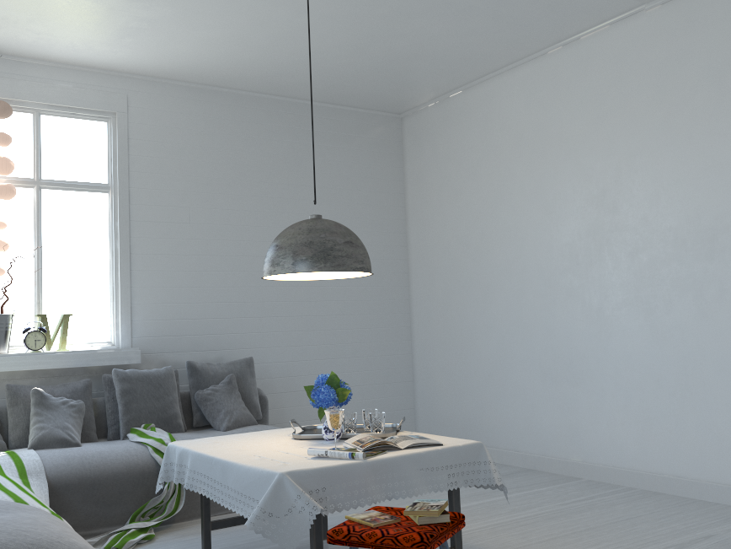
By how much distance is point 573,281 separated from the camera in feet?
20.6

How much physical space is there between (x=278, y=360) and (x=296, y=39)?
3028 mm

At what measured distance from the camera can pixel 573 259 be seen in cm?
630

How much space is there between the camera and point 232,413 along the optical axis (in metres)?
6.11

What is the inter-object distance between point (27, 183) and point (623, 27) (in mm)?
5015

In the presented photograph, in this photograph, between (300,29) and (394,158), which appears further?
(394,158)

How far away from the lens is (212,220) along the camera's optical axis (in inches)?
278

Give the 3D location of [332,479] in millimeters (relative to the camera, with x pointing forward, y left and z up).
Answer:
(3207, 143, -879)

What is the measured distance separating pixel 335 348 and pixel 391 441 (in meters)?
3.93

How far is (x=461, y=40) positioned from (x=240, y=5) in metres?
1.91

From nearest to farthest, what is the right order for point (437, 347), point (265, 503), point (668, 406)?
point (265, 503), point (668, 406), point (437, 347)

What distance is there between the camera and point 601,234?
605 centimetres

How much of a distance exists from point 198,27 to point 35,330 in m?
2.70

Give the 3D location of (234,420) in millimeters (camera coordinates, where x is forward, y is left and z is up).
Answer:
(6045, 1060, -1180)

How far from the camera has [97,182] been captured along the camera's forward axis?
6573 millimetres

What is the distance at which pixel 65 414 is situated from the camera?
18.2ft

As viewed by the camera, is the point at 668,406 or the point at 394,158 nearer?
the point at 668,406

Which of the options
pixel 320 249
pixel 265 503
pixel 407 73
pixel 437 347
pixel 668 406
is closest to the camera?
pixel 265 503

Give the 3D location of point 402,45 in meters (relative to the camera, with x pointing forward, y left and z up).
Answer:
(6.31, -0.31, 1.94)

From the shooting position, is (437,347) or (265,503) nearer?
(265,503)

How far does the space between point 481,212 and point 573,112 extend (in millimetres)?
1378

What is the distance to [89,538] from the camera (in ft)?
16.1

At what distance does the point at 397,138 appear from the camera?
834cm
